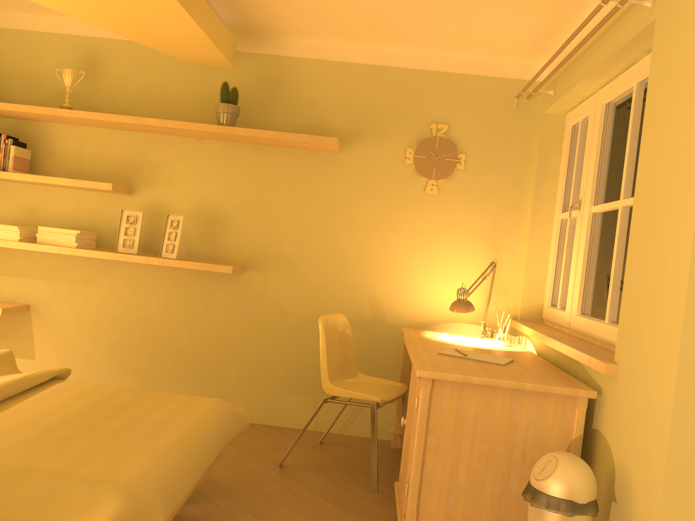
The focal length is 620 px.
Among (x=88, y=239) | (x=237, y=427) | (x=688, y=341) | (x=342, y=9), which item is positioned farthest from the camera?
(x=88, y=239)

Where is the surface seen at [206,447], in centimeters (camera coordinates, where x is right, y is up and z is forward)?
(-52, -68, 227)

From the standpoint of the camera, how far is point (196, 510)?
2.56 metres

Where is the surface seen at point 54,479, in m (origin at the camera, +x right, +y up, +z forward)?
(-0.81, -0.60, 1.71)

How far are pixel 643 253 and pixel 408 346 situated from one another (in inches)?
46.4

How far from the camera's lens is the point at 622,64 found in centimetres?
279

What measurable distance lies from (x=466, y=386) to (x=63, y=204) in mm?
2856

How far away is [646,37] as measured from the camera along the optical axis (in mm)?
2453

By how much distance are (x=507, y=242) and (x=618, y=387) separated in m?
1.69

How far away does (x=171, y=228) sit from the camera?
372 centimetres

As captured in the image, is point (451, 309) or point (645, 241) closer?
point (645, 241)

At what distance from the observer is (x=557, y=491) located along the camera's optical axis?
2.03m

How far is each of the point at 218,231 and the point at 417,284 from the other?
1.28 metres

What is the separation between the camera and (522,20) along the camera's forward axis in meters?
3.17

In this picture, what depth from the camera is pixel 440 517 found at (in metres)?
2.40

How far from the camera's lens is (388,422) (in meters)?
3.86

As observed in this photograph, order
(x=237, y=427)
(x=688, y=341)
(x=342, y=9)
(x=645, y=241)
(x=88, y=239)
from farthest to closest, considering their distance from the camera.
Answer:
(x=88, y=239) > (x=342, y=9) > (x=237, y=427) > (x=645, y=241) > (x=688, y=341)

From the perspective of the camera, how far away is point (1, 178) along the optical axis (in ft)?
12.1

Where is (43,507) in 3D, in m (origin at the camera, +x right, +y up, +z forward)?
(-0.82, -0.66, 1.67)

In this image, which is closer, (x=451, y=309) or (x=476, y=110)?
(x=451, y=309)

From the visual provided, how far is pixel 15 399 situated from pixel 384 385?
5.93ft

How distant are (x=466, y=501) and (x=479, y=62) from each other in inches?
102

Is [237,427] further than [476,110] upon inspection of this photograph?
No
